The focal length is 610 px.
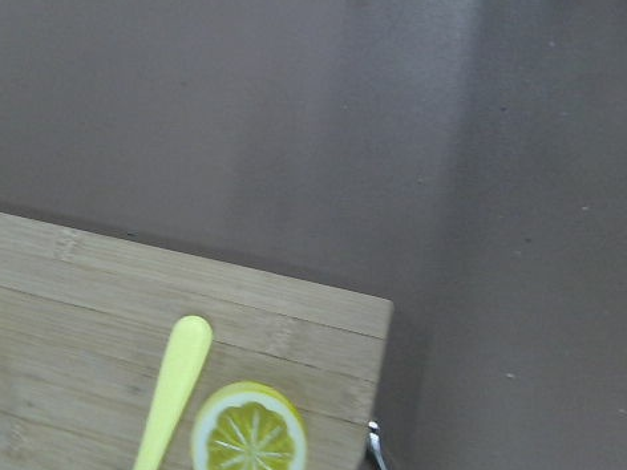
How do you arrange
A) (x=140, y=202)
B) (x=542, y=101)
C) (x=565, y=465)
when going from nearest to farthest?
(x=565, y=465) < (x=542, y=101) < (x=140, y=202)

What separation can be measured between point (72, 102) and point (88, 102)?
11 mm

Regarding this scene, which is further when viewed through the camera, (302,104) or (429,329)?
(302,104)

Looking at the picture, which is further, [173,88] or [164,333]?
[173,88]

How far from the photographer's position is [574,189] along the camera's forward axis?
331mm

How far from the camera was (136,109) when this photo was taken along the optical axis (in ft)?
1.21

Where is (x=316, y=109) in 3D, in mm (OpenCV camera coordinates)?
(2, -72, 354)

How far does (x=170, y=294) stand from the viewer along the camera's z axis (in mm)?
333

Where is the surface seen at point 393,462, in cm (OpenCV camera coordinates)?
(4.2, 12.0, 32.6)

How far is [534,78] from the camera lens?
34.0 centimetres

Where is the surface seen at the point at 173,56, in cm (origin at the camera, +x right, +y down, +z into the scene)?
(-8.5, -10.9, 37.0)

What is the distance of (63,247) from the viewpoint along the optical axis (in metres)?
0.34

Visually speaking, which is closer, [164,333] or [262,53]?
[164,333]

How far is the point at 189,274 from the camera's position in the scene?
0.33m

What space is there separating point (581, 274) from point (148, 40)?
0.927 feet

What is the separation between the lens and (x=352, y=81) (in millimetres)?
353

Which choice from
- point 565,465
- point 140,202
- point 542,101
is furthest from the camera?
point 140,202

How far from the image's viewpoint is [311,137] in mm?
353

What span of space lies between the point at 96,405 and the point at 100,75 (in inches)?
7.79

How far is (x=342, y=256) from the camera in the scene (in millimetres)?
342

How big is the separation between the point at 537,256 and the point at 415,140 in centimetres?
9.0

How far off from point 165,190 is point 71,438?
148 millimetres

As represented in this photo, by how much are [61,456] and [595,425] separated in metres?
0.28
